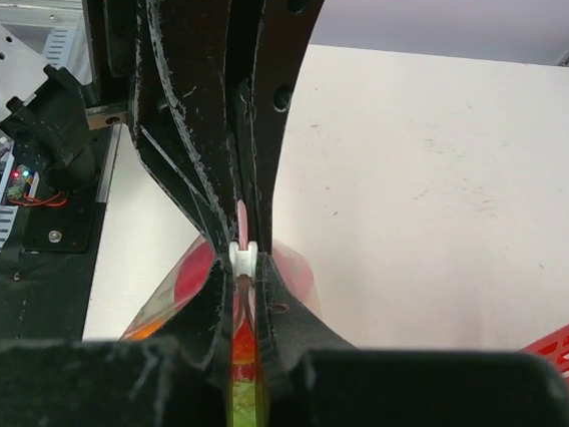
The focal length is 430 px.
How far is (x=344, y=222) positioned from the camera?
0.535 m

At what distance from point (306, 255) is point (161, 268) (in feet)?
0.543

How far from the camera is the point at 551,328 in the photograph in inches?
20.37

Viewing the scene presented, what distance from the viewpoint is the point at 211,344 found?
0.242 feet

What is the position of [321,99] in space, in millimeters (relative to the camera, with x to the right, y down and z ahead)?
(49, -164, 624)

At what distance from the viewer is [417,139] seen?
61.9 centimetres

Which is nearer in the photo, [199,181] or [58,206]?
[199,181]

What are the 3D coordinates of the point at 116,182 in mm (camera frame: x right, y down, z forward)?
(-207, -38, 506)

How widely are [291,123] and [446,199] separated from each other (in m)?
0.228

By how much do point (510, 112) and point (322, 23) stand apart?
0.323m

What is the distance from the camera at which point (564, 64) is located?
0.797 m

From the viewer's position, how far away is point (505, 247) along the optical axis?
0.560 m

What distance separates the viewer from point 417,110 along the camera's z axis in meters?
0.645

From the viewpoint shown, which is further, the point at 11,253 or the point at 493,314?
the point at 493,314

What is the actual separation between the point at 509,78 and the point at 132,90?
71.9 centimetres

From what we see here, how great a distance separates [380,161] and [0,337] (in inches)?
19.32

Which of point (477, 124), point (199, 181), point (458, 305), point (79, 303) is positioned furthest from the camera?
point (477, 124)

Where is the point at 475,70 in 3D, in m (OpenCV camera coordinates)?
(0.299, -0.227, 0.708)

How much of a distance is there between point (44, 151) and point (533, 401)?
44.2 centimetres

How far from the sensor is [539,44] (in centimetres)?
76.9

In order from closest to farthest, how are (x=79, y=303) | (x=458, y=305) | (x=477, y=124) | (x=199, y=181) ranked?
(x=199, y=181), (x=79, y=303), (x=458, y=305), (x=477, y=124)

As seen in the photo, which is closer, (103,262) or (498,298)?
(103,262)

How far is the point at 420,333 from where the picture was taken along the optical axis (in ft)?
1.590
